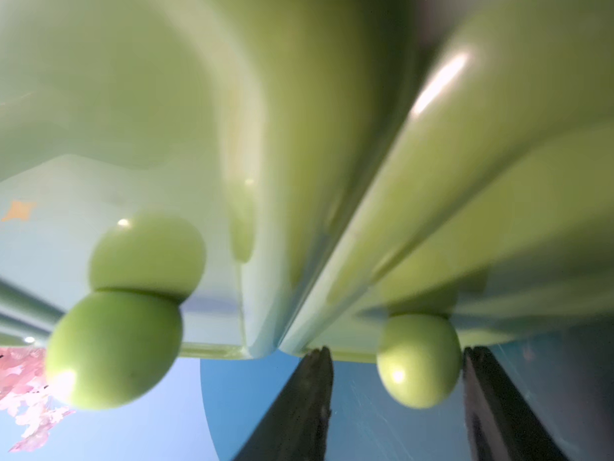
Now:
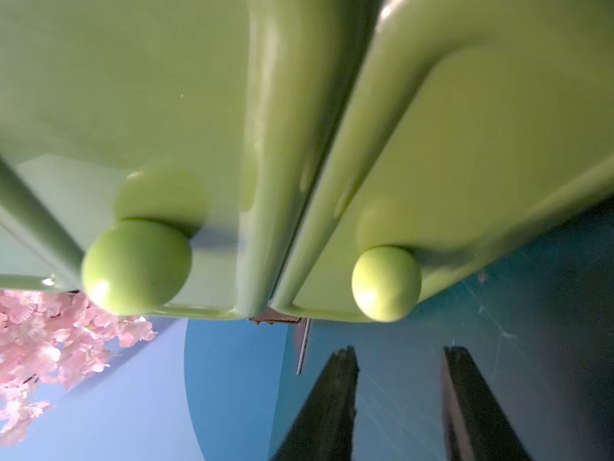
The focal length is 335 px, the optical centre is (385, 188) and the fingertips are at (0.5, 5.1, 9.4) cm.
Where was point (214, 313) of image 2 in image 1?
[221, 353]
